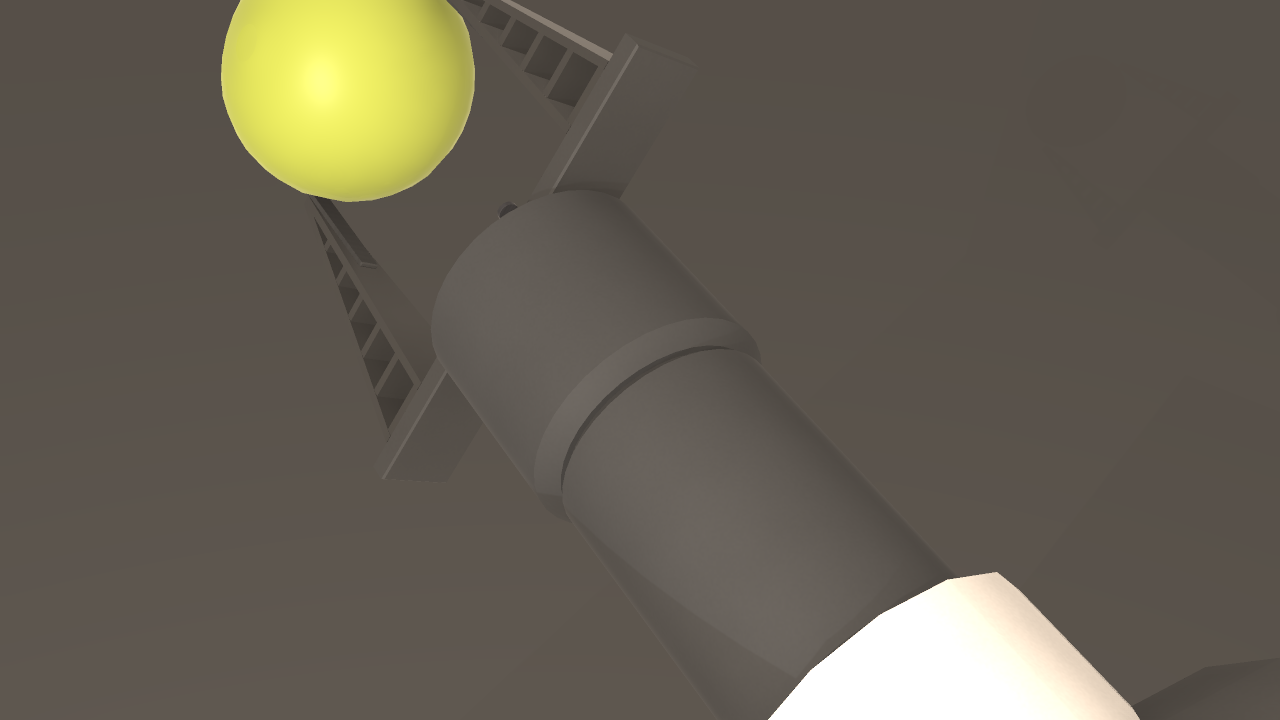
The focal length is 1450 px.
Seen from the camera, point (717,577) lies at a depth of 272 millimetres.
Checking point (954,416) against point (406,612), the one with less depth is point (406,612).
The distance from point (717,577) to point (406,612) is 1367 millimetres.
